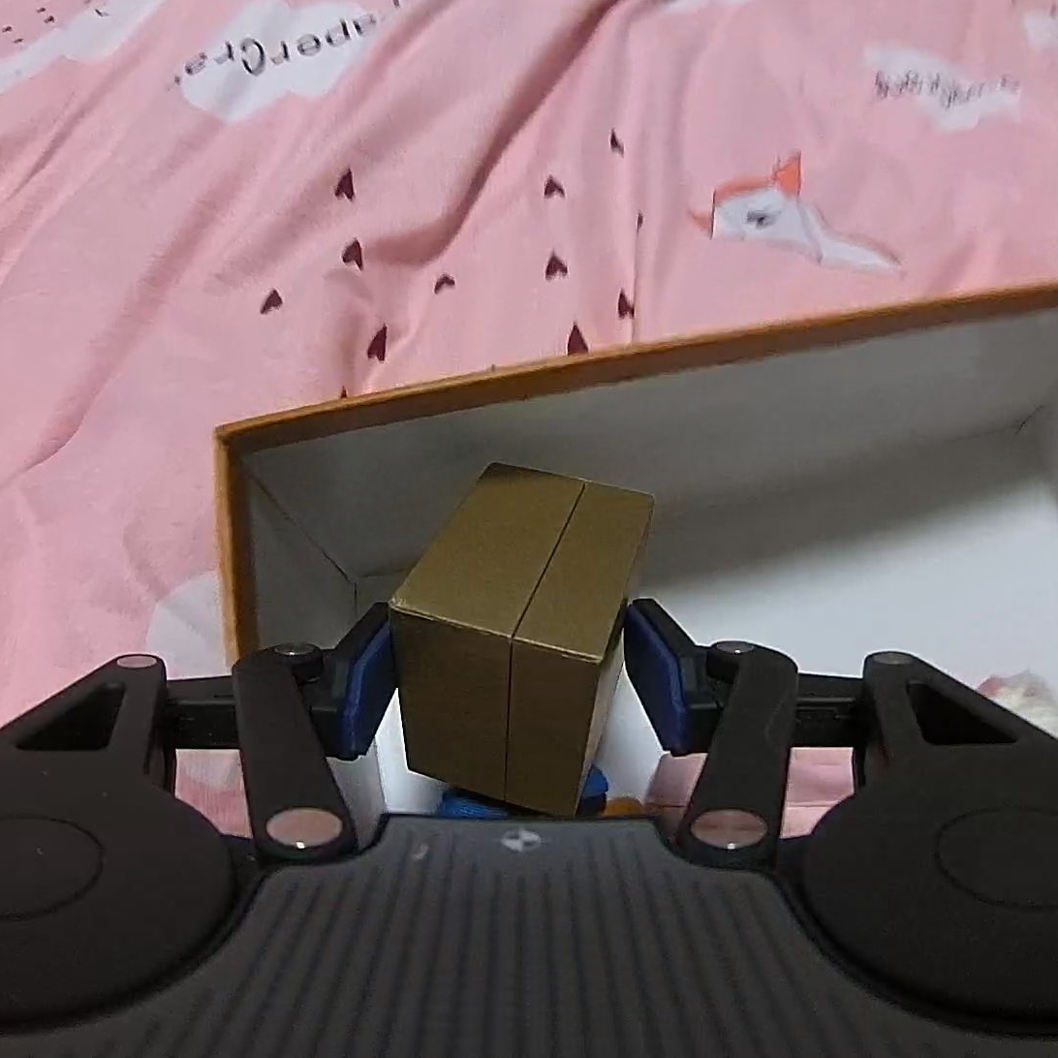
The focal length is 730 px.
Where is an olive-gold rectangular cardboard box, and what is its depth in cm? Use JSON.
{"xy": [507, 644], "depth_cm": 12.3}
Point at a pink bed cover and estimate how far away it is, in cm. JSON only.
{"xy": [372, 119], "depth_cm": 32.8}
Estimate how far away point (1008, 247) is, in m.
0.340
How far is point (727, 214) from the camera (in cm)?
34.5
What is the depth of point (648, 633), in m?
0.123
